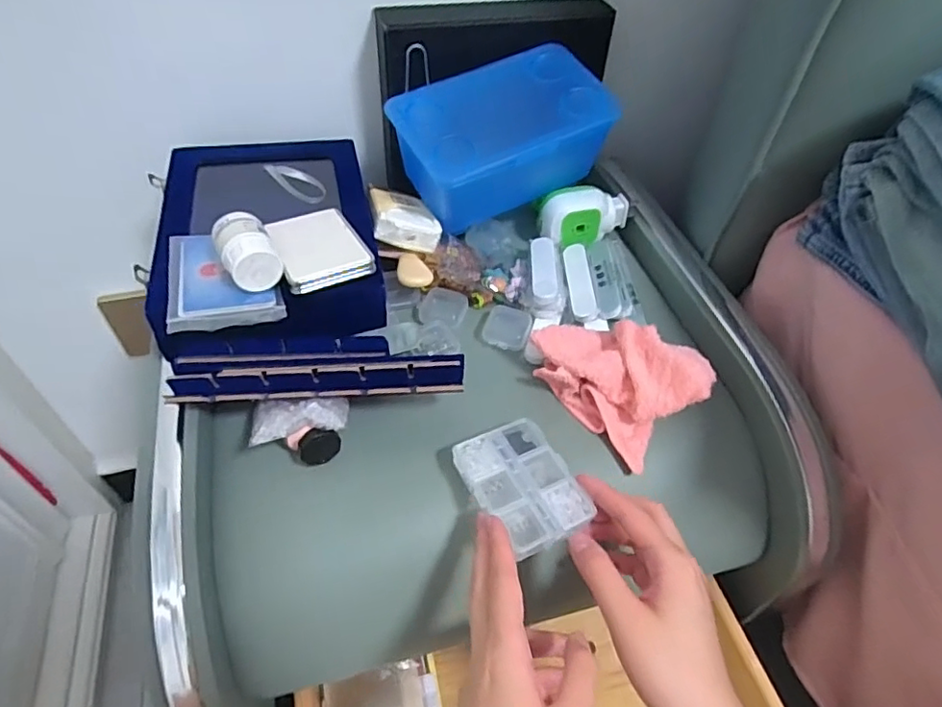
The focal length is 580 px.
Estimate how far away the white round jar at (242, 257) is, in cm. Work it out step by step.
Edges: (228, 213), (267, 290)
Real size ≈ 5.5 cm
Apparent size = √((267 - 228)² + (290 - 213)²) = 86 px
Depth = focal length · real size / apparent size = 580 · 5.5 / 86 = 37.1 cm
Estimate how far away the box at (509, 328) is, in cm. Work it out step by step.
Edges: (484, 321), (529, 336)
Real size ≈ 3.7 cm
Apparent size = √((529 - 484)² + (336 - 321)²) = 47 px
Depth = focal length · real size / apparent size = 580 · 3.7 / 47 = 45.7 cm
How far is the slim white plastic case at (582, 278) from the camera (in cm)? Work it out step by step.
Edges: (571, 245), (587, 322)
Real size ≈ 6.6 cm
Apparent size = √((587 - 571)² + (322 - 245)²) = 79 px
Depth = focal length · real size / apparent size = 580 · 6.6 / 79 = 48.5 cm
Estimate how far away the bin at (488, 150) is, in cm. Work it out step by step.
Edges: (405, 172), (615, 99)
Real size ≈ 18.0 cm
Apparent size = √((615 - 405)² + (172 - 99)²) = 222 px
Depth = focal length · real size / apparent size = 580 · 18.0 / 222 = 47.0 cm
